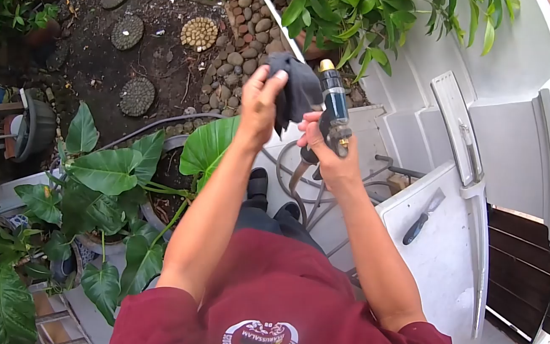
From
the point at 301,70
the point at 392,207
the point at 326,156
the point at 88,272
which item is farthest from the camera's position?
the point at 88,272

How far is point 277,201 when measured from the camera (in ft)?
4.297

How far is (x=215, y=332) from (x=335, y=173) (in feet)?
0.803

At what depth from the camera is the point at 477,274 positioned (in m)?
0.702

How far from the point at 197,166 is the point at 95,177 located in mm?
340

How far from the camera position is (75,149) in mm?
795

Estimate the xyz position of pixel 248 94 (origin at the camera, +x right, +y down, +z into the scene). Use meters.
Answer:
(-0.038, -0.113, 0.367)

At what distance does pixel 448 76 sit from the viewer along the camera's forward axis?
0.588m

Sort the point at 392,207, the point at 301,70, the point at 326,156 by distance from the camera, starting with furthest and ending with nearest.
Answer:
the point at 392,207, the point at 301,70, the point at 326,156

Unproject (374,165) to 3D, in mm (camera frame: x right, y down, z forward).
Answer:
(532, -32, 1325)

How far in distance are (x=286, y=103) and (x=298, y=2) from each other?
0.326m

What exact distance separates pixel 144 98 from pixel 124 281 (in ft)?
3.771

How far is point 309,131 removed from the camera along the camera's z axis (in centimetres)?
33.6

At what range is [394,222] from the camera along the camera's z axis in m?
0.642

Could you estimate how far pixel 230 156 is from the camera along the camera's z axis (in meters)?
0.371

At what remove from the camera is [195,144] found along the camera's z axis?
62.1 cm

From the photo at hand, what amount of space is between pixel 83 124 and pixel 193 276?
0.917 metres

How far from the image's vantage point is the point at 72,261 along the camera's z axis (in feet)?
3.099

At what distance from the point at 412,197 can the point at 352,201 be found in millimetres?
407

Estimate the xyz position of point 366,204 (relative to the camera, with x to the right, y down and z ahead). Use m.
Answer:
(0.127, 0.046, 0.346)

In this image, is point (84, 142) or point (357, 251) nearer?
point (357, 251)

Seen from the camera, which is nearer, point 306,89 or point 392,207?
point 306,89
